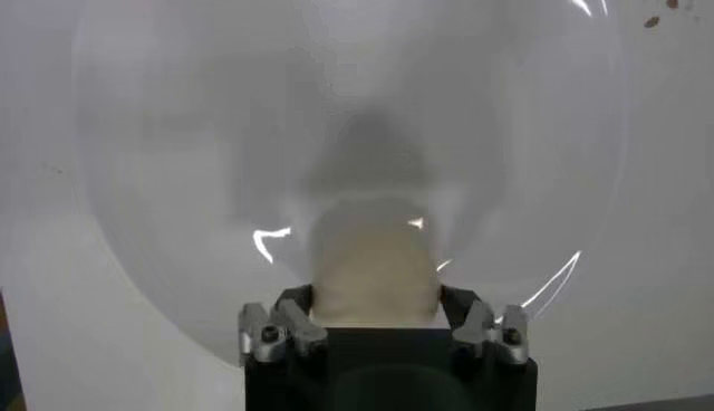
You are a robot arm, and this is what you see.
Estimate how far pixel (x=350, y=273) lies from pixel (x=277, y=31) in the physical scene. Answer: Approx. 152 millimetres.
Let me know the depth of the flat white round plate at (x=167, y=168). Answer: Approx. 225 millimetres.
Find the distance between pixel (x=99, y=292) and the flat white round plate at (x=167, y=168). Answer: Approx. 94 millimetres.
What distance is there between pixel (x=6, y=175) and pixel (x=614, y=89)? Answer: Approx. 389 millimetres.
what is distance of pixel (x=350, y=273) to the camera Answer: Approx. 222 millimetres.
